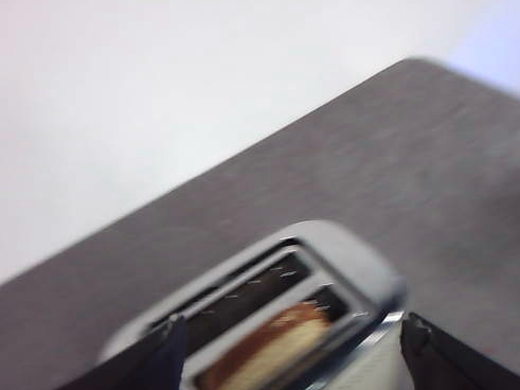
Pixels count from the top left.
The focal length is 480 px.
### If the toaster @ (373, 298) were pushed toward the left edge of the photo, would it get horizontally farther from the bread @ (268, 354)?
no

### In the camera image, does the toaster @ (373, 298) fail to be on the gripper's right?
no

